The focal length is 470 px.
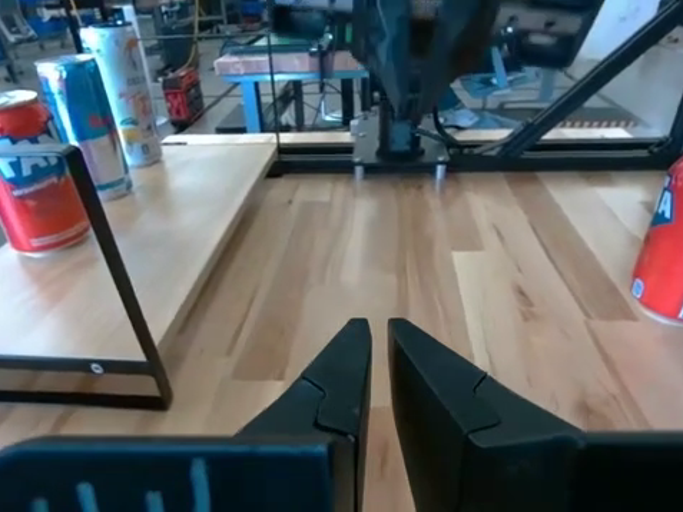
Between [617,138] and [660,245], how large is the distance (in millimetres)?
387

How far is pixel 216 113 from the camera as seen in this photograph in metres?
3.68

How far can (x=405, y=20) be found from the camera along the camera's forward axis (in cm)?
22.8

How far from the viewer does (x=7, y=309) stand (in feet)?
1.07

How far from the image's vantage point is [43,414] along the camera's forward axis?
303 millimetres

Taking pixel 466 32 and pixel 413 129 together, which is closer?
pixel 466 32

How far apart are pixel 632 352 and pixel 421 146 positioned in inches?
15.40

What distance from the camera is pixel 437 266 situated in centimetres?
43.7

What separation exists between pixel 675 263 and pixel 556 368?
11.6 centimetres

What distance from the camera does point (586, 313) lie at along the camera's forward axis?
0.37m

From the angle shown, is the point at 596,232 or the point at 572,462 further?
the point at 596,232

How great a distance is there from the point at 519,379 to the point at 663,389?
0.299 ft

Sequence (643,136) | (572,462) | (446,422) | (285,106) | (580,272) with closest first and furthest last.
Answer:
1. (572,462)
2. (446,422)
3. (580,272)
4. (643,136)
5. (285,106)

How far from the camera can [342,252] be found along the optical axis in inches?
18.29

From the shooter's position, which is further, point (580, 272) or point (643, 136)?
point (643, 136)

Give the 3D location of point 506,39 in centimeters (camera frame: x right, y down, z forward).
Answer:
(9.5, -12.6, 26.9)

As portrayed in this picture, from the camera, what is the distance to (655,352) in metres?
0.33

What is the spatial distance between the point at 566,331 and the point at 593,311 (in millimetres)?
38

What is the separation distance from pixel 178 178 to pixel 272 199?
4.50 inches

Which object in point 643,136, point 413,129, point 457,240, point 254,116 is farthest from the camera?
point 254,116

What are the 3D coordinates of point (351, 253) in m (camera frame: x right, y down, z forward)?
(0.010, -0.002, 0.461)

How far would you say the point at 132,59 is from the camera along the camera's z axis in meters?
0.50

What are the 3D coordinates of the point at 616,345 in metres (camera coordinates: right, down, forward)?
(0.201, 0.065, 0.337)
